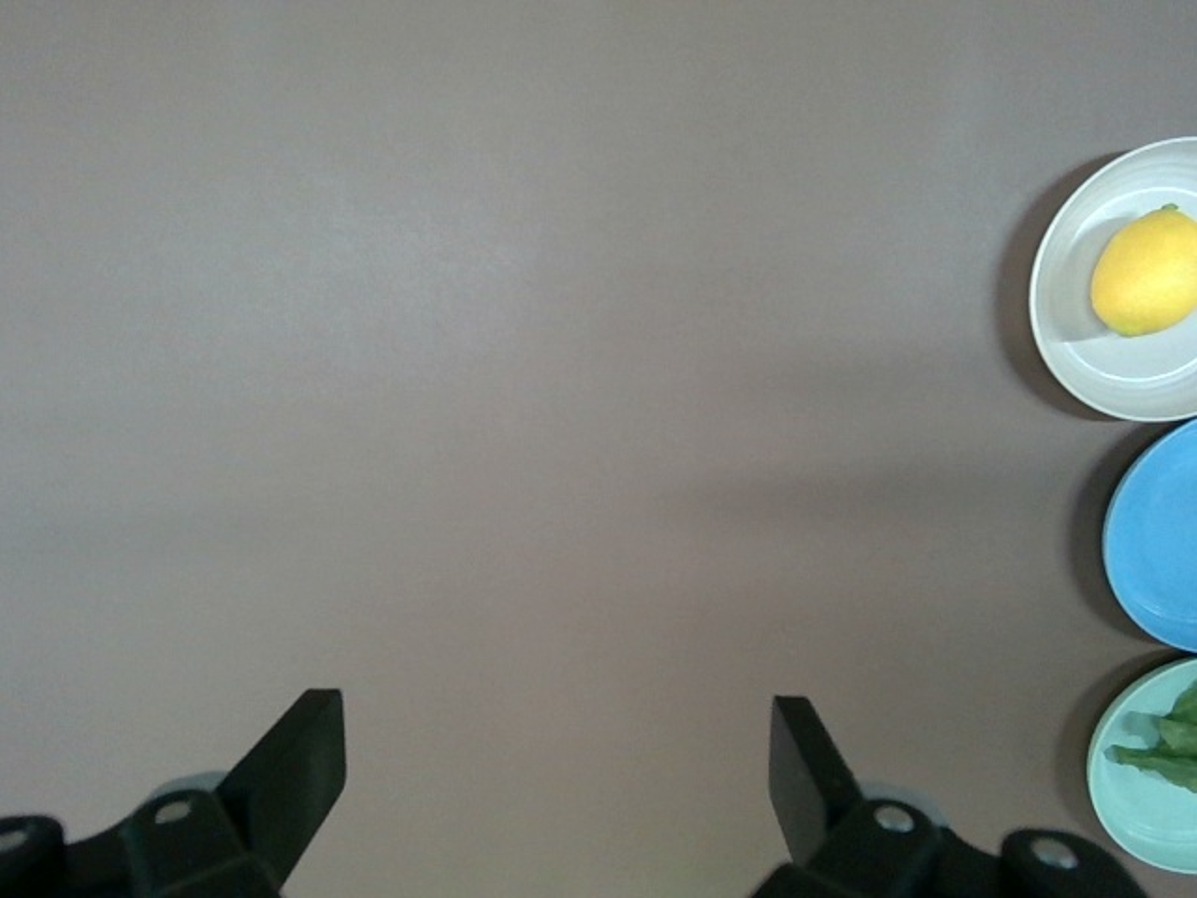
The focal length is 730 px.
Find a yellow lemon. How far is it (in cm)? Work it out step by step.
Position in the image: (1147, 270)
Edge pixels: (1143, 216), (1143, 333)
Span in pixels = 333 - 216 = 117 px
Actual span ≈ 7.9 cm
Distance = focal length × actual span / span in pixels = 730 × 7.9 / 117 = 49.3 cm
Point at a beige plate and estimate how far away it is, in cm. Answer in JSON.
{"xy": [1083, 365], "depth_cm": 53.3}
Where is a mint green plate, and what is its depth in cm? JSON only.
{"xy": [1119, 807], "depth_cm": 59.8}
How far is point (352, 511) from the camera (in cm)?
58.3
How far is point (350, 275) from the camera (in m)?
0.55
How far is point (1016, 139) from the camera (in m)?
0.52
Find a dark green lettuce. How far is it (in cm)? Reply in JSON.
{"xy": [1168, 732], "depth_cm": 58.3}
